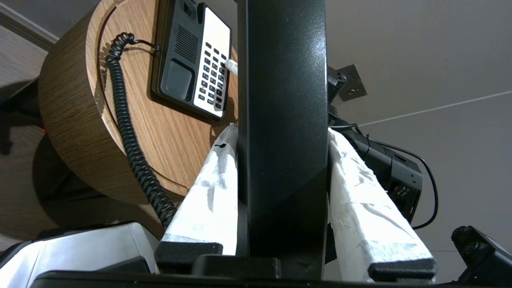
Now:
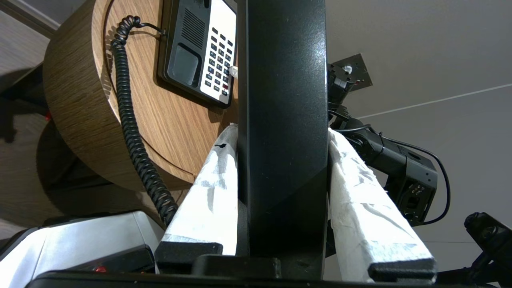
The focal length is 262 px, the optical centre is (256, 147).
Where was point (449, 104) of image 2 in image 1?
[442, 113]
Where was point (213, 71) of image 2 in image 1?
[206, 85]
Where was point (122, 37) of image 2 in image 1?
[117, 53]
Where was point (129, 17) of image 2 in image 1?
[123, 34]
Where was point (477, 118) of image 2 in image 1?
[470, 126]
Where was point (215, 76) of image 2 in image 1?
[208, 90]
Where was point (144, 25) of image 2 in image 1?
[138, 42]
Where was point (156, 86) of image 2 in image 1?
[150, 101]
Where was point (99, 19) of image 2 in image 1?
[94, 38]
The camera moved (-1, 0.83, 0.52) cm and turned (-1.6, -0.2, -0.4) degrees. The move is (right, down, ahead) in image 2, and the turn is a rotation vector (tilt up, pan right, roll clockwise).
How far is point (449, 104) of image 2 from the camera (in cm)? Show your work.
In image 1: (442, 113)
Lens distortion: small
With the camera's turn undone = (442, 113) rotated by (1.6, 0.2, 0.4) degrees = (444, 107)
Shift in x = 444 - 449 = -5 px, too small to triangulate
Estimated depth ≈ 90.2 cm
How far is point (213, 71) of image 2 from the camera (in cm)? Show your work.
In image 1: (206, 85)
Lens distortion: small
With the camera's turn undone = (206, 85) rotated by (1.6, 0.2, 0.4) degrees = (207, 77)
Shift in x = 207 - 213 = -6 px, too small to triangulate
Estimated depth ≈ 44.8 cm
